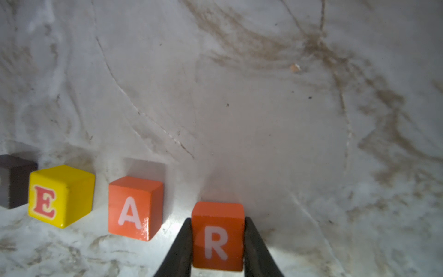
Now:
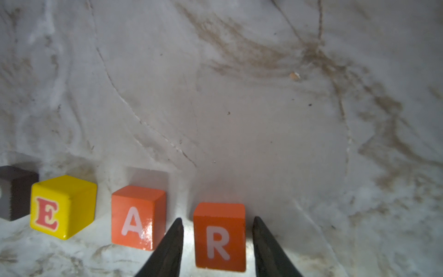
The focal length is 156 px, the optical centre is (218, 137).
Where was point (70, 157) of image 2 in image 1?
[68, 147]
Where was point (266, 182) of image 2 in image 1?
[264, 175]
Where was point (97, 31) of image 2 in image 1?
[96, 20]
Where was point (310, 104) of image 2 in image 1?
[310, 97]
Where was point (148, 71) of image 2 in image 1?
[147, 61]
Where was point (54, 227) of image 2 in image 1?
[51, 215]
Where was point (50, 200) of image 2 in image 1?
[48, 189]
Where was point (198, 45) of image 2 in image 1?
[198, 35]
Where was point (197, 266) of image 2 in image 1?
moved
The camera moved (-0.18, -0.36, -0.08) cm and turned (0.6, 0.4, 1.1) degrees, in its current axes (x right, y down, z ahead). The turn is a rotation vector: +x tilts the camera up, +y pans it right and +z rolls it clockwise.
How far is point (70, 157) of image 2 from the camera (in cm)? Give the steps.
Same point in image 1: (68, 147)
Lens distortion: small
Without the rotation = (68, 147) rotated by (-0.6, -0.4, -1.1) degrees = (66, 152)
Shift in y = 152 − 157 = -5 px, too small to triangulate
Depth by eye ≈ 11.5 cm
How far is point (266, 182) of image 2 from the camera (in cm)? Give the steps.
Same point in image 1: (264, 175)
Lens distortion: small
Without the rotation = (264, 175) rotated by (-0.6, -0.4, -1.1) degrees = (264, 176)
Shift in y = 176 − 182 = -6 px, too small to triangulate
Depth by eye ≈ 9.5 cm
